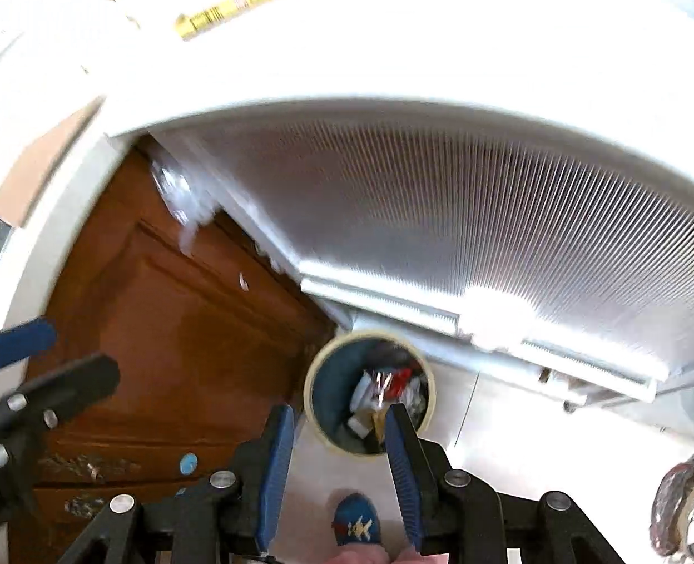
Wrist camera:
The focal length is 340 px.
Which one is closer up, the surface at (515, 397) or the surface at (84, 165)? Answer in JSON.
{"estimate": "surface at (84, 165)"}

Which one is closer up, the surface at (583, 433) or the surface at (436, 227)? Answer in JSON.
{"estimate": "surface at (436, 227)"}

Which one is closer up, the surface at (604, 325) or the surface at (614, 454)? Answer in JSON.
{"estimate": "surface at (604, 325)"}

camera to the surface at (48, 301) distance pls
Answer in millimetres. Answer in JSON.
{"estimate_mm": 231}

